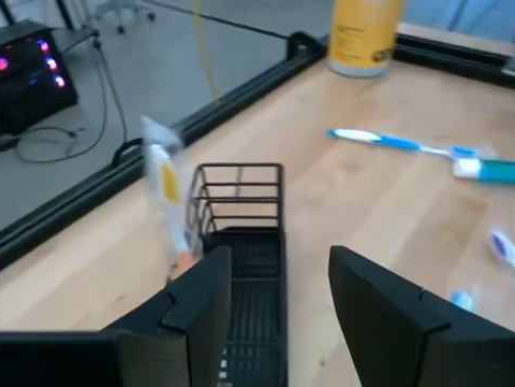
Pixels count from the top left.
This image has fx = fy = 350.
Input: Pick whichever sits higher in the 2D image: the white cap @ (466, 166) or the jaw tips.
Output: The white cap @ (466, 166).
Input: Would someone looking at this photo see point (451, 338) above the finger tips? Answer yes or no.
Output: No.
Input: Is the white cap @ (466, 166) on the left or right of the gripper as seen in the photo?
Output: Right.
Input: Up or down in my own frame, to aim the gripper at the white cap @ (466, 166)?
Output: Down.
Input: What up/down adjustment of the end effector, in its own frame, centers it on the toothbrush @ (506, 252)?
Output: 4 inches down.
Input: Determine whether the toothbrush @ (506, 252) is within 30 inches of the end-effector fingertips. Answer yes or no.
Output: Yes.
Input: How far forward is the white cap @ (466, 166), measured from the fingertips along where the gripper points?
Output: 12 inches.
